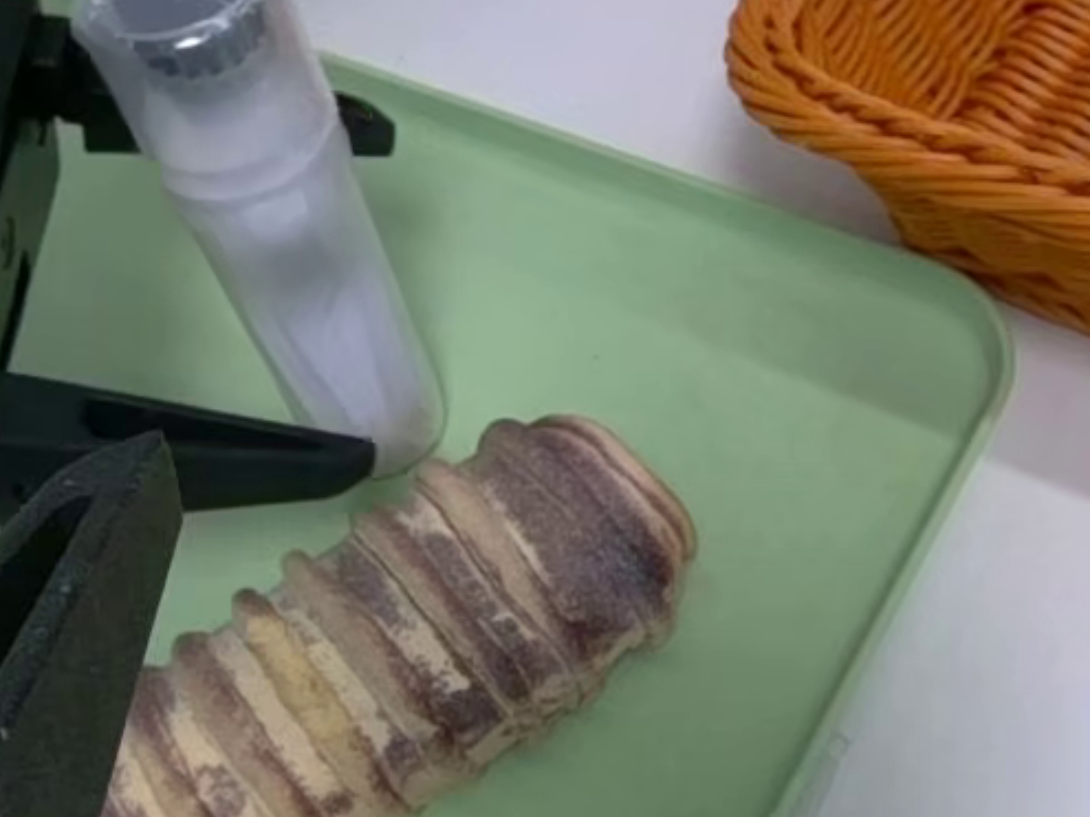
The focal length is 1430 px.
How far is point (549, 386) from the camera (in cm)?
39.0
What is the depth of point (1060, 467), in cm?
36.0
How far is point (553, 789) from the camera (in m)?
0.335
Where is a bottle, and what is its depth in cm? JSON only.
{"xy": [188, 20], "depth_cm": 25.6}
